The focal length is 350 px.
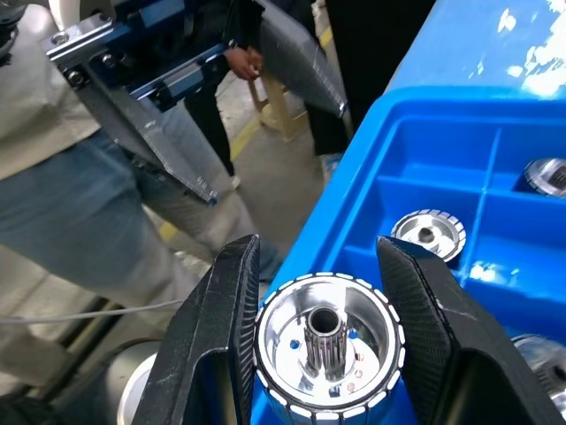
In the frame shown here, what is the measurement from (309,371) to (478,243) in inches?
5.75

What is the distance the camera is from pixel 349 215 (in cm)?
18.4

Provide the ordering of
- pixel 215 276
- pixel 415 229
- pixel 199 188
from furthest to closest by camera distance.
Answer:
pixel 415 229, pixel 199 188, pixel 215 276

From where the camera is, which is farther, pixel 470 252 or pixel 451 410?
pixel 470 252

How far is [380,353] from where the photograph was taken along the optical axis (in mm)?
75

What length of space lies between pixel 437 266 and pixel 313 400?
0.040 metres

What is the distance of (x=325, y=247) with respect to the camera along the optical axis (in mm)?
168

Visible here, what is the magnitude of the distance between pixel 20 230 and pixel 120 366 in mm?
278

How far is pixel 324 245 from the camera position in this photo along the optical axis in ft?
0.549

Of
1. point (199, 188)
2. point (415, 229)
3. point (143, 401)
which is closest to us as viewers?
point (143, 401)

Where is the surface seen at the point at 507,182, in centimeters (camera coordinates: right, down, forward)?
(13.2, -1.9, 20.0)

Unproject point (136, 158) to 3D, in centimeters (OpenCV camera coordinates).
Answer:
(-5.5, -2.2, 13.4)

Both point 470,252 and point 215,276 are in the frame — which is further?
point 470,252

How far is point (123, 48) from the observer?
0.135 metres

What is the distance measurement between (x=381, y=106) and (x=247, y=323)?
0.598 ft

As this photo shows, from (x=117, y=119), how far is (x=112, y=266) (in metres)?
0.495

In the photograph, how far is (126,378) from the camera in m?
0.290

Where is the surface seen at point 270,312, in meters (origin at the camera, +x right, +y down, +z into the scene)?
(-0.002, 0.023, 0.084)

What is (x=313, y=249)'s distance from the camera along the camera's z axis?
16.5 centimetres

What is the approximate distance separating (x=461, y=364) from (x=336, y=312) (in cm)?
2.6

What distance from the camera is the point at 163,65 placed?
0.498 ft

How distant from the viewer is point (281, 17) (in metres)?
0.158

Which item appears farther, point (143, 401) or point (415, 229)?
point (415, 229)
